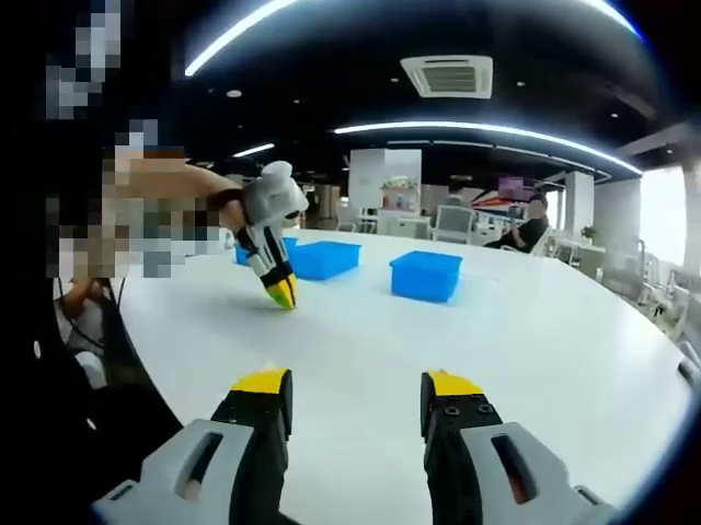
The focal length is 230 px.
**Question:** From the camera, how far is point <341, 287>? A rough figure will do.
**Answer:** about 44 cm

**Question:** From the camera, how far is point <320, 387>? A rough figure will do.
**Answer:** about 18 cm

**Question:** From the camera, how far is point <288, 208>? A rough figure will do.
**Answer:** about 28 cm

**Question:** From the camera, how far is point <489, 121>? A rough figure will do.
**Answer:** about 273 cm

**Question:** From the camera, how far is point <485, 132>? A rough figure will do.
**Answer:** about 338 cm

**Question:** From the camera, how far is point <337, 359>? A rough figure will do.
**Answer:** about 23 cm

